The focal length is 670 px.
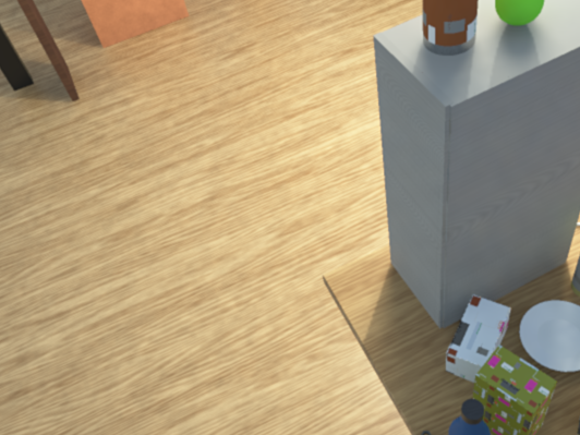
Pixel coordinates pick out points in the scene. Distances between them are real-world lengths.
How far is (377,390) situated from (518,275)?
0.913m

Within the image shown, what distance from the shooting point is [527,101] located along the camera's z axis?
0.864 metres

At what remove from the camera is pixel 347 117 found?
2.777 metres

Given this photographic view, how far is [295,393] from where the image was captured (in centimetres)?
204.7

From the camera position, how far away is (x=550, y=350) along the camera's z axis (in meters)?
1.154

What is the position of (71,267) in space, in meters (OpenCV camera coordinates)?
(-0.807, 0.186, 2.509)

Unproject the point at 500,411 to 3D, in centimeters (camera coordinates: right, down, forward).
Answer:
(32.0, 29.5, 99.8)

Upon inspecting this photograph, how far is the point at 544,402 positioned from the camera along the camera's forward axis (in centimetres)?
95.8

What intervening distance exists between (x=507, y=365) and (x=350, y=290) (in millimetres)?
394

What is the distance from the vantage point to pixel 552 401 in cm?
110.2

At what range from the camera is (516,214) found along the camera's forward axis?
1052mm

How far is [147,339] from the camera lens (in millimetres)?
2257

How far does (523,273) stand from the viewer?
1.213 metres

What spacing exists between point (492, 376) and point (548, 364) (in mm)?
215

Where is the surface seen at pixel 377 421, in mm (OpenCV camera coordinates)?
(258, 599, 1947)
